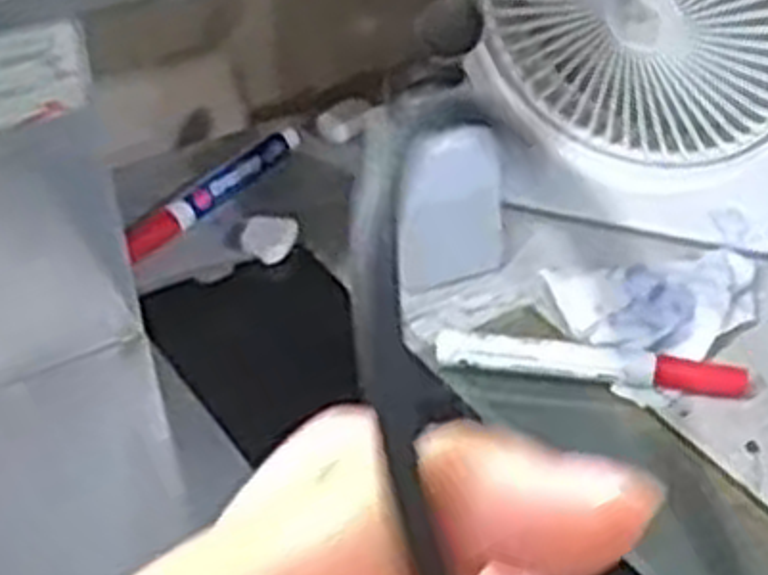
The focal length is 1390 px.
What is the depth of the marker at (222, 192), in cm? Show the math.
Edges: (127, 251), (300, 132)
Actual size across the view ≈ 11.1 cm
Size in pixels = √((300 − 127)² + (251 − 132)²) = 210 px
Distance = focal length × actual size / size in pixels = 1390 × 11.1 / 210 = 73.5 cm
